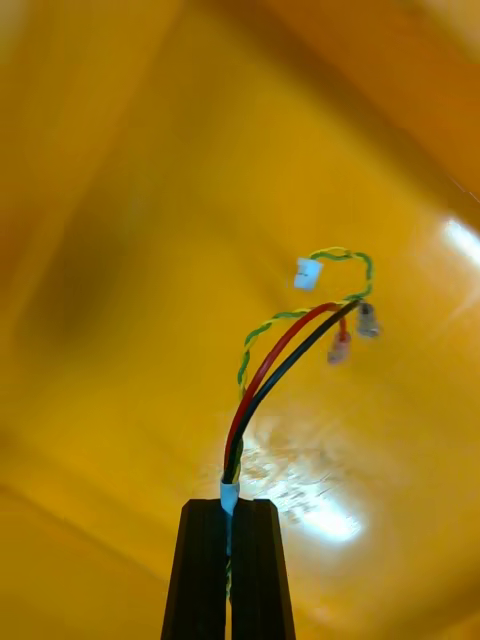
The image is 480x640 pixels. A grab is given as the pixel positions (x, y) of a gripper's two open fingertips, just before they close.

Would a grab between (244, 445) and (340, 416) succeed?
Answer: No

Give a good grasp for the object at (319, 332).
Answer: [[227, 370], [334, 340]]

